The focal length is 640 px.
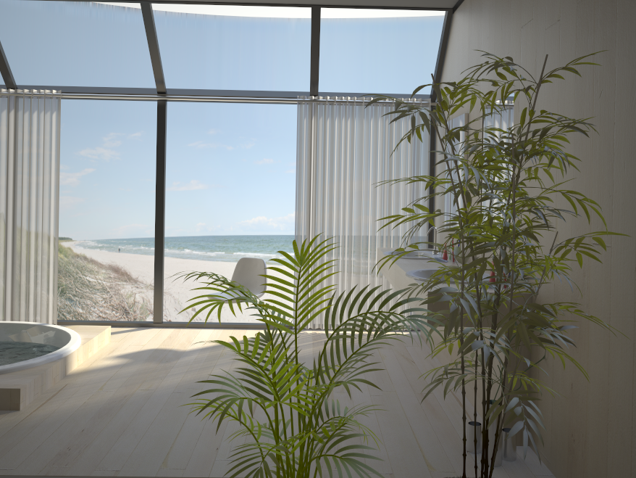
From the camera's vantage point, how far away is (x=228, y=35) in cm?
1566

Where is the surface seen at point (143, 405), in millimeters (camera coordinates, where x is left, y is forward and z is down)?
(1017, 3817, 964)

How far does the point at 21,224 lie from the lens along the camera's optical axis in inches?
223

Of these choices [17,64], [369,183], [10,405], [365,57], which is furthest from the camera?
[365,57]

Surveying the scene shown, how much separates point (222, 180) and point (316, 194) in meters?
10.6

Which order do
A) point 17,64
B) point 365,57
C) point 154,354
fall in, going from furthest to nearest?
1. point 365,57
2. point 17,64
3. point 154,354

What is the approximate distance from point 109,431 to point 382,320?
6.64 ft

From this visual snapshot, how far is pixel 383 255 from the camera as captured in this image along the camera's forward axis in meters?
5.18

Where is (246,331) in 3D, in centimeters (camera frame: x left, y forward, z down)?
(64, 580, 82)

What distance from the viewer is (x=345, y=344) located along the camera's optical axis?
7.19ft

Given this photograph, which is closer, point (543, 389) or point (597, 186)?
point (597, 186)

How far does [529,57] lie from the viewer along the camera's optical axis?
3.30m

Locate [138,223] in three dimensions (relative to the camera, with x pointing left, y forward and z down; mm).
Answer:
(4341, 15573, -393)

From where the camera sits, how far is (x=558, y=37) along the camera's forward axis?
2904mm

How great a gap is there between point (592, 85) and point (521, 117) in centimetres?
95

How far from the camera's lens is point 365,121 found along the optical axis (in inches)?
223

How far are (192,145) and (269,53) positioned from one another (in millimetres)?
2993

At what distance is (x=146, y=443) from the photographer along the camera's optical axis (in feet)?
10.7

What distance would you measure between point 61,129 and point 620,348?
1441 cm

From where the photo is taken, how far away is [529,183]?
3306 mm

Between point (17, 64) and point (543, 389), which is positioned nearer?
point (543, 389)

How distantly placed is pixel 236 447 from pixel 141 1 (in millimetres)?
3549

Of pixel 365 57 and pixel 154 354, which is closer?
pixel 154 354
